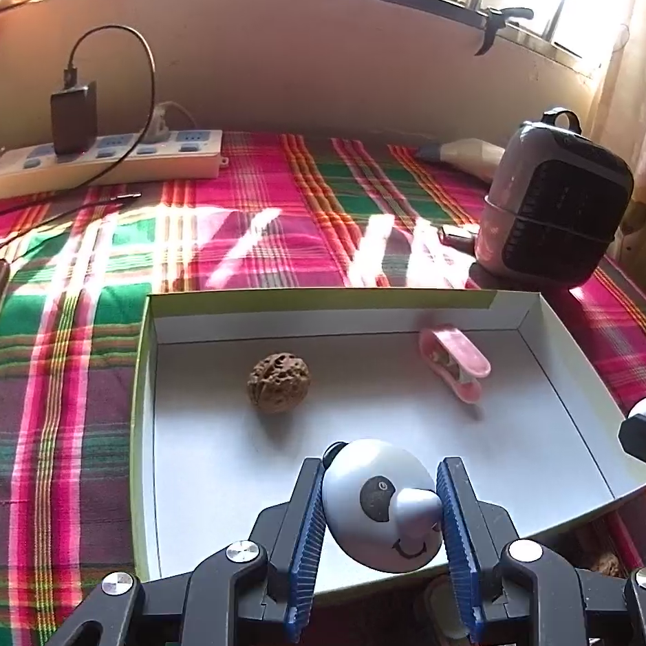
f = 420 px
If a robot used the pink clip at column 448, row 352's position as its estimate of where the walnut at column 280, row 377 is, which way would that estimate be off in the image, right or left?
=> right
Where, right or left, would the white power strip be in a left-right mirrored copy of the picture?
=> right
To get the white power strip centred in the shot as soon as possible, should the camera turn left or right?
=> left
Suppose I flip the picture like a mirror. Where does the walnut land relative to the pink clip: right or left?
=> right
